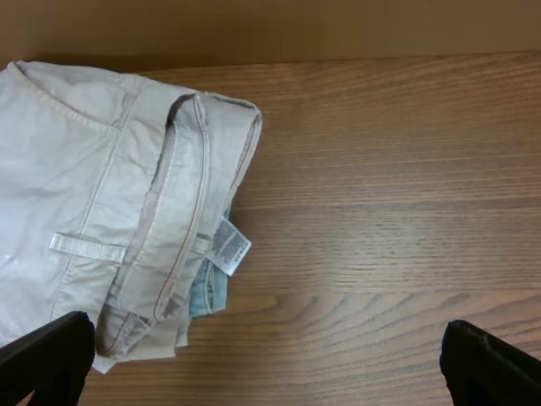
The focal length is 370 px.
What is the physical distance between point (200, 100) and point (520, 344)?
1.192 feet

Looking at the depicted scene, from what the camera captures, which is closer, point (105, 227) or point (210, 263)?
point (105, 227)

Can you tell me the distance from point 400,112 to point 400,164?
59 mm

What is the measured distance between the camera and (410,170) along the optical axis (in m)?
0.38

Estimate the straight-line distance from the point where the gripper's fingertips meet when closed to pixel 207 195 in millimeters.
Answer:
213

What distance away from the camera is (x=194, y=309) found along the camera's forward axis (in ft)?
1.02

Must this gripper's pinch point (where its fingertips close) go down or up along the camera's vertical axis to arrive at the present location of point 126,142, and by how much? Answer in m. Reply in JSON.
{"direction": "up", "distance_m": 0.081}

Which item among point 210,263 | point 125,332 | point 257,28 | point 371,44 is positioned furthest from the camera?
point 371,44

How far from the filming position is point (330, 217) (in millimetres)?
376

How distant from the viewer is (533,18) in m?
0.33

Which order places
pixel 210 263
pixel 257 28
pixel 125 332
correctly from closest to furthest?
pixel 125 332, pixel 210 263, pixel 257 28

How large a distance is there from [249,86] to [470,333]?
1.217 ft

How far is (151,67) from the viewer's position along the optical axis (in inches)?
16.31

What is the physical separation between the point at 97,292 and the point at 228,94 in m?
0.25

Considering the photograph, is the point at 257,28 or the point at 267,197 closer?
the point at 257,28

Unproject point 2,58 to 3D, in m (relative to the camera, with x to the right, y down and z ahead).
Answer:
(-0.285, -0.154, 0.386)

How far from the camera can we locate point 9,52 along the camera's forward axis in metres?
0.38

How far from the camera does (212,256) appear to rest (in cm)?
31.8

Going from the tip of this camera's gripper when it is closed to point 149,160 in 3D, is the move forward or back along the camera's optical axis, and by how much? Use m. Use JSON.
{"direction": "forward", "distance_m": 0.191}

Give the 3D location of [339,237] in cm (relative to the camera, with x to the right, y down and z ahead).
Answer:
(7.0, 3.5, 37.1)

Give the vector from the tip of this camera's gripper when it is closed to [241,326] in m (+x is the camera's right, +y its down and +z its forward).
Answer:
(-0.027, 0.087, 0.264)

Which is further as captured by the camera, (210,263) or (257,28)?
(257,28)

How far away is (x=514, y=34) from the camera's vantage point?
14.11 inches

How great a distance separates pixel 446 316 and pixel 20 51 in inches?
19.80

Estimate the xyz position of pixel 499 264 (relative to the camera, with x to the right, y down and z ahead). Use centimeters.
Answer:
(22.6, 6.0, 35.7)

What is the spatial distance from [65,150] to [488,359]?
0.31 meters

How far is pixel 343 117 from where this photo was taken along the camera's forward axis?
39.7cm
